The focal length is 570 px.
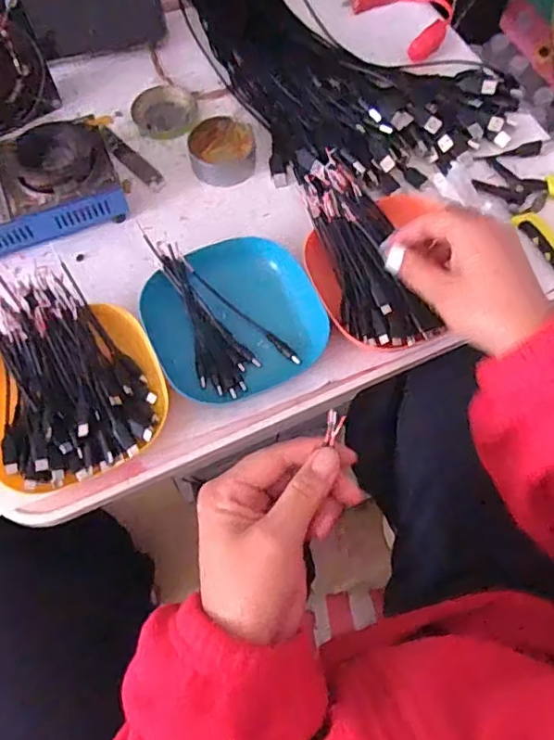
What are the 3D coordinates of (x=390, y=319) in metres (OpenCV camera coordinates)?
(0.090, -0.040, 0.451)

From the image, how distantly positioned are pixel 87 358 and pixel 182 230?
0.16 meters

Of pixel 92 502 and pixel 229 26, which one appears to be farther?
pixel 229 26

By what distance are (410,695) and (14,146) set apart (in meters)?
0.51

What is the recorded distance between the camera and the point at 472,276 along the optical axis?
1.175ft

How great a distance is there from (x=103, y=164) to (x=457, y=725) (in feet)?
1.59

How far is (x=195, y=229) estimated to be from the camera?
524 mm

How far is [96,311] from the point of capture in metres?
0.46

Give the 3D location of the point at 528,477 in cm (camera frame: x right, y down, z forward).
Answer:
(16.5, 7.0, 37.3)

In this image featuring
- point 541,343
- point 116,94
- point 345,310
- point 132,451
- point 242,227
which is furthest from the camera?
point 116,94

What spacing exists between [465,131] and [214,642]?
497 mm

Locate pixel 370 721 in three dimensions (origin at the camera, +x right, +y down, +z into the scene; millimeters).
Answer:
(45, 169, 273)

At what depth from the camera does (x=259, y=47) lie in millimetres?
594

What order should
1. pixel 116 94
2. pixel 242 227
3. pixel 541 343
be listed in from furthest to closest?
pixel 116 94 → pixel 242 227 → pixel 541 343

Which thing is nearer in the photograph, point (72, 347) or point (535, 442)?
point (535, 442)

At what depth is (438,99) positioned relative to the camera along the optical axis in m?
0.55

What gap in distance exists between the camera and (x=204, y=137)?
54.7 cm

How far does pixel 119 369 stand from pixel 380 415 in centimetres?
27.1

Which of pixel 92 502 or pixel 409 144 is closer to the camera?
pixel 92 502

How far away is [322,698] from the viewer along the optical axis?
0.30 meters

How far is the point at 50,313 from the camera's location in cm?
44.3

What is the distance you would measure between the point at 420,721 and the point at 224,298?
1.078ft

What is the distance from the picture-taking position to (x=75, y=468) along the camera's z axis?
41.3 centimetres
